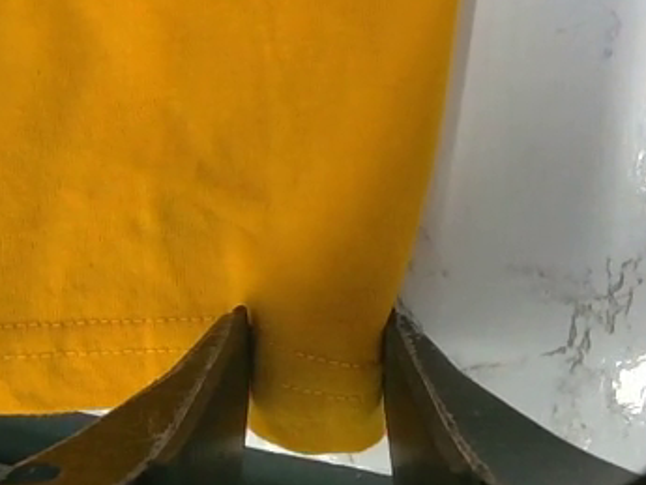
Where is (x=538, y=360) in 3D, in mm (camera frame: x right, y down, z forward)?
(43, 23, 146)

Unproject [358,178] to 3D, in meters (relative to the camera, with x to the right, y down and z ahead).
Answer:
(0.007, -0.012, 0.136)

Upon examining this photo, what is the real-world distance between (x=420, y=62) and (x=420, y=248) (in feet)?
0.122

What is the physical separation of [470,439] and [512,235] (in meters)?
0.063

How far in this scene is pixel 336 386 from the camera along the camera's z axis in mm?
153

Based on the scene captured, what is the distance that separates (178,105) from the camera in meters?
0.144

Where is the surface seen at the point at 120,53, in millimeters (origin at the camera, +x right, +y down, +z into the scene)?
(-40, -37, 144)

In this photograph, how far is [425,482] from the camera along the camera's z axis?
0.282ft

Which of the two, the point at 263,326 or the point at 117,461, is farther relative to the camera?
the point at 263,326

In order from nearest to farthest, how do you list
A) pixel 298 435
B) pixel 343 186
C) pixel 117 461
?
1. pixel 117 461
2. pixel 343 186
3. pixel 298 435

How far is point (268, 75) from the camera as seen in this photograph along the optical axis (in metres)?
0.138

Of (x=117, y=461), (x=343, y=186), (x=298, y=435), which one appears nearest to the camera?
(x=117, y=461)

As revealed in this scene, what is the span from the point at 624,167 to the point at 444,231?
35 mm

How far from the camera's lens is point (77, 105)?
0.147 meters

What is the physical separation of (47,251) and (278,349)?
0.052m

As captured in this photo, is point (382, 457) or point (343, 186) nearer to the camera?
point (343, 186)

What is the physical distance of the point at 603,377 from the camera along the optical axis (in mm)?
143

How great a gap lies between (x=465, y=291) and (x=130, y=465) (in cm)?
8.5

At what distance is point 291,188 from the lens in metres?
0.141

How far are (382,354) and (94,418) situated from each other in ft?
0.291

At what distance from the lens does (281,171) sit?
0.464ft

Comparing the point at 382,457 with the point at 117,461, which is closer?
the point at 117,461

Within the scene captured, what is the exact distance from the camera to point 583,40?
0.410ft
